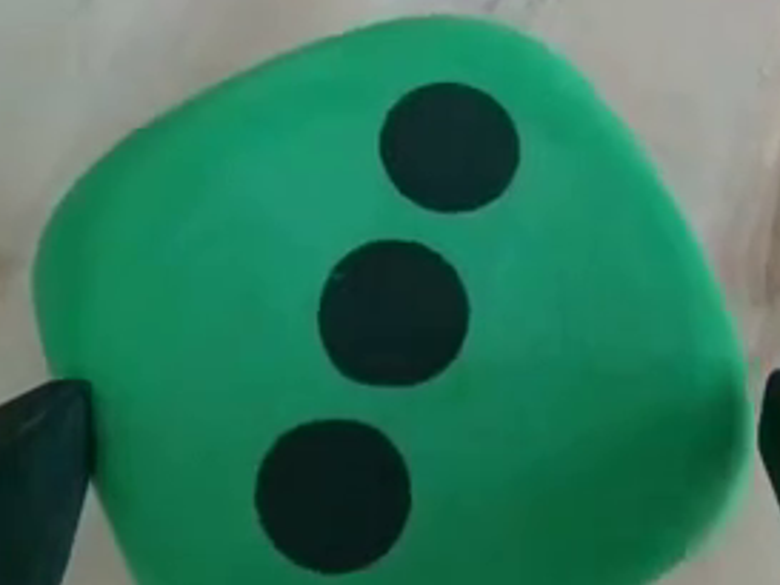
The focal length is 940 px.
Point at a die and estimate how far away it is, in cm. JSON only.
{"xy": [395, 360], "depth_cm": 10.7}
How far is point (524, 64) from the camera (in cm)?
11.7
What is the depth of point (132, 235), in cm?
11.0
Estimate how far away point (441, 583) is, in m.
0.103
